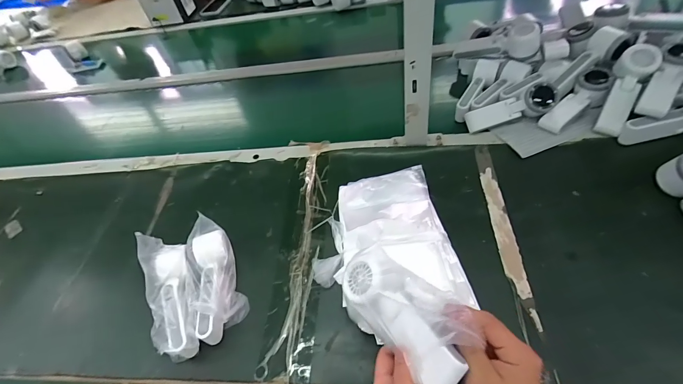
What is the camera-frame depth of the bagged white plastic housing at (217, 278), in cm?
50.6
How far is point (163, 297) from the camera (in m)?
0.453
